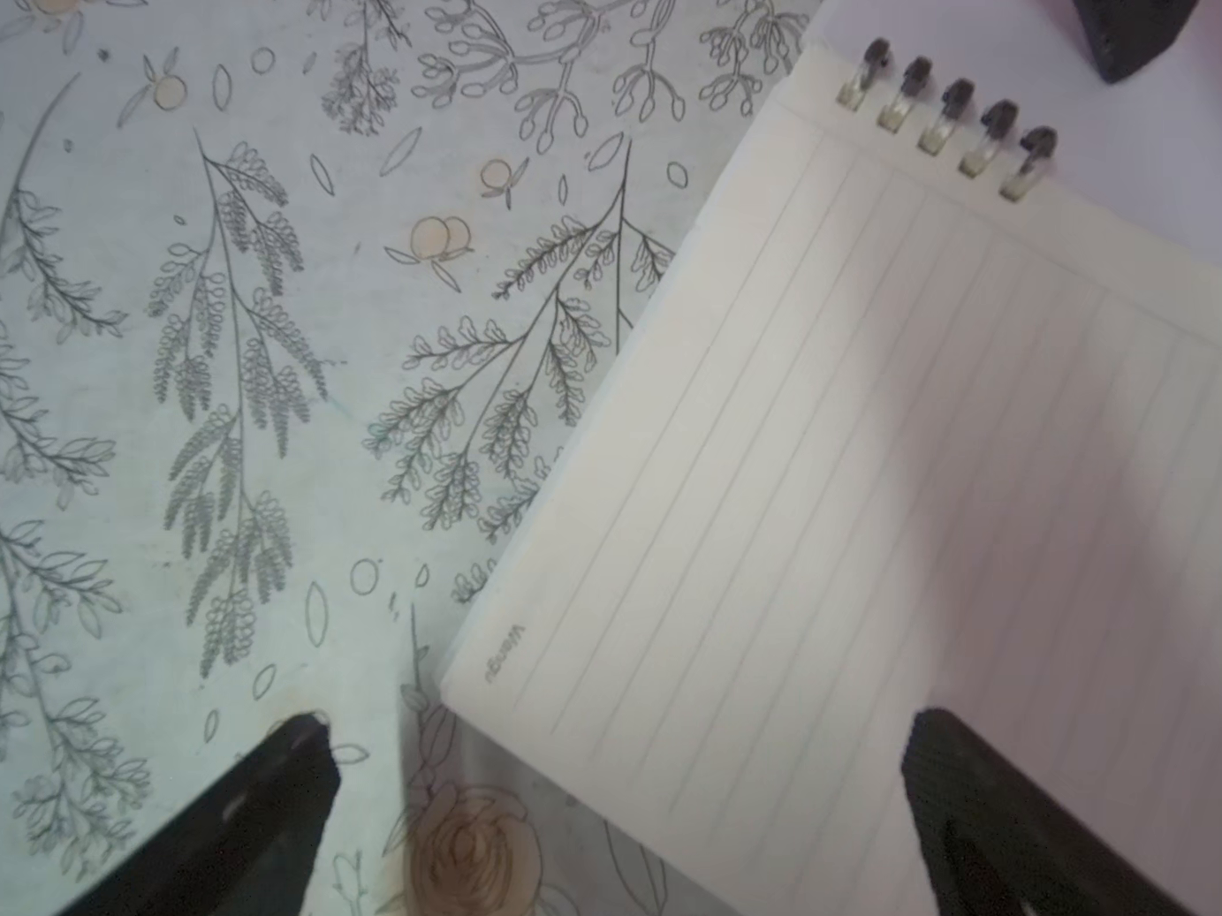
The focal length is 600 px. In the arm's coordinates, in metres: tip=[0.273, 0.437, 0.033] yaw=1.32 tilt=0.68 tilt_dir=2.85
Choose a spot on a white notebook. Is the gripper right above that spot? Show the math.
White notebook: pixel (970, 458)
Going straight down, the gripper lands at: (615, 717)
Error right in the image ~ 0.073 m
Error up in the image ~ 0.048 m
Image right, in the arm's axes = (cos(yaw), sin(yaw)) = (cos(1.32), sin(1.32)) = (0.248, 0.969)
Image up, in the arm's axes = (-sin(yaw), cos(yaw)) = (-0.969, 0.248)
Move = error right * image right + error up * image up = 0.073 * (0.248, 0.969) + 0.048 * (-0.969, 0.248) = (-0.028, 0.083) m
Target = tip + move = (0.273, 0.437) + (-0.028, 0.083) = (0.245, 0.520) m
Length of the move = sqrt((-0.028)**2 + 0.083**2) = 0.088 m
Lined up (within 0.02 m)? 0.088 >= 0.02, so no
